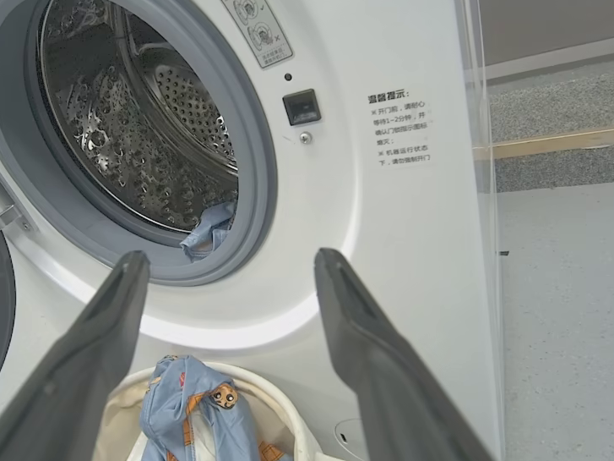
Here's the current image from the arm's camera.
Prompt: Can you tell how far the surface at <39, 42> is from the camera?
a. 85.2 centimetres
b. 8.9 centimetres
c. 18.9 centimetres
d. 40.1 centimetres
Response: d. 40.1 centimetres

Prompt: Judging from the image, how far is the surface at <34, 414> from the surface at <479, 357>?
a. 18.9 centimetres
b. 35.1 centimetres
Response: b. 35.1 centimetres

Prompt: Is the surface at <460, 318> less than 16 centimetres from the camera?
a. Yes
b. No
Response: b. No

